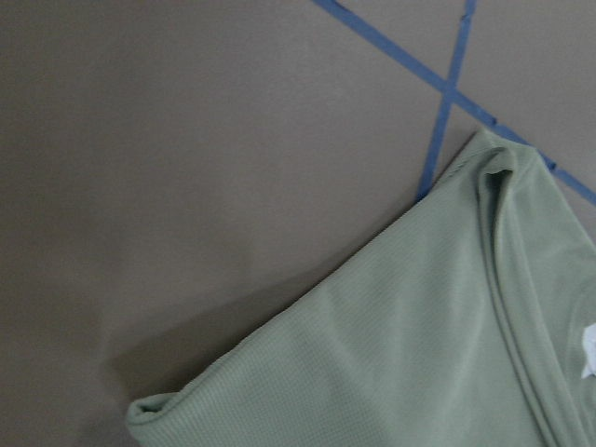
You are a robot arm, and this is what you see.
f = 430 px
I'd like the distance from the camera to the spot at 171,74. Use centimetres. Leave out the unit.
20.3
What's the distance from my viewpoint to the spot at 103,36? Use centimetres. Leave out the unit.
18.9
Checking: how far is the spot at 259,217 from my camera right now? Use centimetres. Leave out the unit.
22.3
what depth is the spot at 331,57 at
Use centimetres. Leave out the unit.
24.4
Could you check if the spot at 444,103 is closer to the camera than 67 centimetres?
Yes.
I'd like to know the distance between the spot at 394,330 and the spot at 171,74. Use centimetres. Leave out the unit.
18.6
